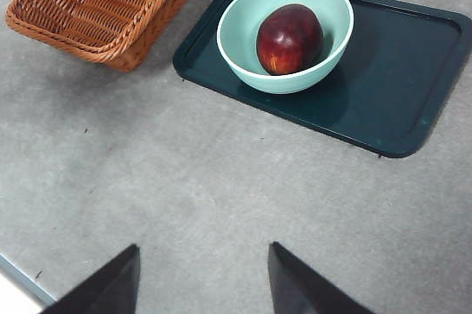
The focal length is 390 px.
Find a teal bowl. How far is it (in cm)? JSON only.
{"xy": [240, 53], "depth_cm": 38.8}
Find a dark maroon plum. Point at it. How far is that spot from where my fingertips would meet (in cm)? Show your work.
Where the fingertips would meet: pixel (205, 256), depth ≈ 12.3 cm
Dark maroon plum: pixel (288, 38), depth ≈ 34.6 cm
Ahead = object depth − fingertip depth = 34.6 − 12.3 = 22.3 cm
Right of the fingertips ≈ 7.5 cm
Down from the fingertips ≈ -14.0 cm
Total distance = √(ahead² + right² + down²) = √(22.3² + 7.5² + (-14.0)²) = 27.4 cm
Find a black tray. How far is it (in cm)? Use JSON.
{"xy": [403, 86], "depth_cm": 35.6}
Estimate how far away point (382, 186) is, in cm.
32.6
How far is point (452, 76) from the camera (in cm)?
34.4
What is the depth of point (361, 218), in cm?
31.9
